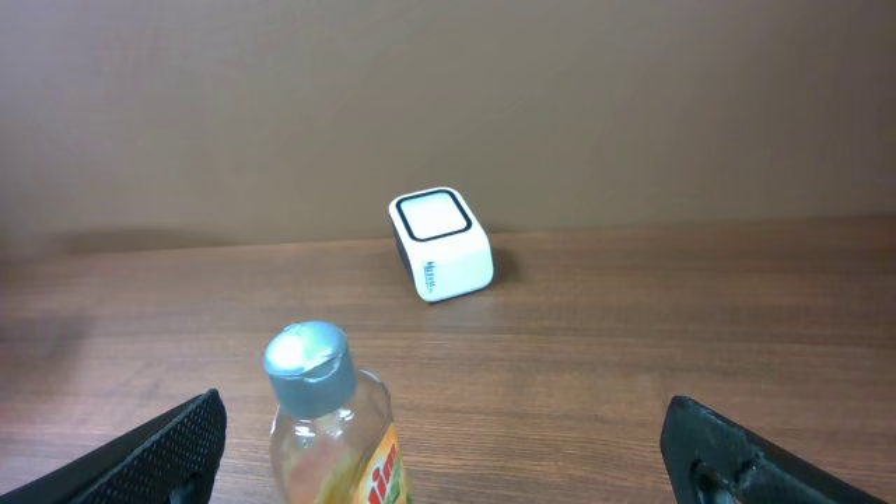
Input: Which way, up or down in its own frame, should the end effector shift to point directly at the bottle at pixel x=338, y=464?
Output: Down
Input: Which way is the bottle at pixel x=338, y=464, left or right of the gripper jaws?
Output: Left
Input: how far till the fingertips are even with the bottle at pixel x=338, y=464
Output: 53 millimeters
